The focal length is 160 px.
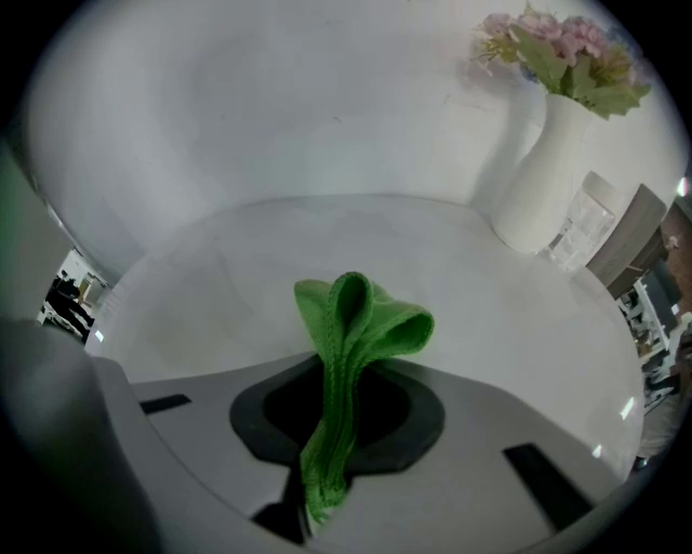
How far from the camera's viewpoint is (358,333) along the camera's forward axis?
0.086 m

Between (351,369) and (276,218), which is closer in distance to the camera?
(351,369)

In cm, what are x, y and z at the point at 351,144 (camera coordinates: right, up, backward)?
(1.3, 19.2, -20.9)

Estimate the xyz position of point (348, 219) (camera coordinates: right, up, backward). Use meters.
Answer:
(0.007, 0.075, -0.222)

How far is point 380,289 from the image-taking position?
146 millimetres

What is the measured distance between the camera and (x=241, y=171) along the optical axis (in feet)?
0.800

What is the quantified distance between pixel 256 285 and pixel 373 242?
141 mm

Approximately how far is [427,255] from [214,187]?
40.7 centimetres

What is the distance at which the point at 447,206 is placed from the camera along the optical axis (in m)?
0.233

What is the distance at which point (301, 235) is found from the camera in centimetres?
21.0

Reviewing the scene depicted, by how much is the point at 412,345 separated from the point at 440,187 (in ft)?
0.898

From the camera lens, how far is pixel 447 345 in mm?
112

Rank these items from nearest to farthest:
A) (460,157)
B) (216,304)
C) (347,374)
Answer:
(347,374) < (216,304) < (460,157)

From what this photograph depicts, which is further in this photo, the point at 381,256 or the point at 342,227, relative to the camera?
the point at 342,227

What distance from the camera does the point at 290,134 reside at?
0.655 feet

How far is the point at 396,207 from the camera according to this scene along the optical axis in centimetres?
23.6

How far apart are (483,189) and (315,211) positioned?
307mm

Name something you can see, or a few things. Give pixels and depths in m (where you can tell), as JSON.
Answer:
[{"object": "bright green folded cloth", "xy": [363, 319], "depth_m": 0.088}, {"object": "clear drinking glass", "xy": [580, 226]}]
